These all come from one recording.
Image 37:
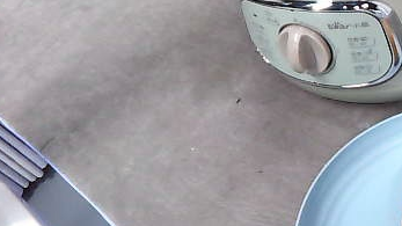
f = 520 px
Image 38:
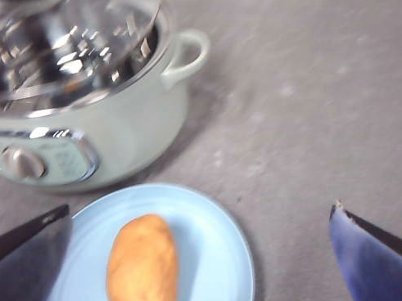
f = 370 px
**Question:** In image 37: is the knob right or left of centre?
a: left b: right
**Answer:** b

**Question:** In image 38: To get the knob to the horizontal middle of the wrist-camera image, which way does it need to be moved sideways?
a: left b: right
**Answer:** b

